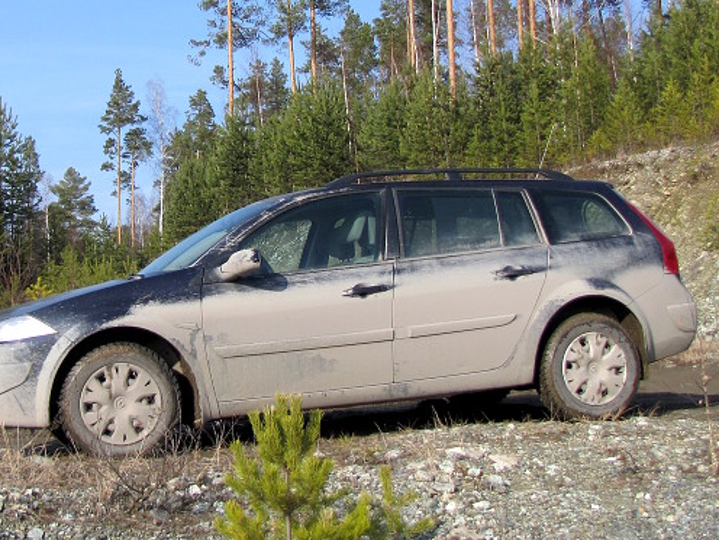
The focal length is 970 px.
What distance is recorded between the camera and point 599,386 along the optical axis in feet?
21.6

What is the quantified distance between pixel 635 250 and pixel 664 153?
75.7ft

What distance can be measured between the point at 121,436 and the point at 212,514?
1.24 meters

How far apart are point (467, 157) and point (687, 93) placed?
26.0 ft

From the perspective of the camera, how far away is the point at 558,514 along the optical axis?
449 centimetres

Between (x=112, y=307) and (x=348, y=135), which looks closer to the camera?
(x=112, y=307)

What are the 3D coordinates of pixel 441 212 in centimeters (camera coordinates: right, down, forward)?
(53, -39, 655)

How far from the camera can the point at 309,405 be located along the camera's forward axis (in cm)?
609

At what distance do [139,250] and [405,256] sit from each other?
36.6 m

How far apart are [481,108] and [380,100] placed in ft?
17.9

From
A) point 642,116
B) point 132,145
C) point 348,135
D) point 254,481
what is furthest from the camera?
point 132,145

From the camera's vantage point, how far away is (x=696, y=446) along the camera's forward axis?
5.41 meters

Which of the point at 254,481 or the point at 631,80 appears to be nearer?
the point at 254,481

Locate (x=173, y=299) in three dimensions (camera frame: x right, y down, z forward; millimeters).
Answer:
(-1118, 179, 5768)

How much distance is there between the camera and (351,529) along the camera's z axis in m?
3.48

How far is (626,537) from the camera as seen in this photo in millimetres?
4227

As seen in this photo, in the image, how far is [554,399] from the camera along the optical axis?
21.3 ft

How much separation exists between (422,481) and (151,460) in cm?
146

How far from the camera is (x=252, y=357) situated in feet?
19.2

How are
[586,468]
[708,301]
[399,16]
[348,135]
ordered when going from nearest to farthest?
[586,468] → [708,301] → [348,135] → [399,16]

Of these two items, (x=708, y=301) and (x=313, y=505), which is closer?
(x=313, y=505)

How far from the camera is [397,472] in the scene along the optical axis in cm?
509

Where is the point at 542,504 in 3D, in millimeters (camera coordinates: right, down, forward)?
(801, 1037, 4610)
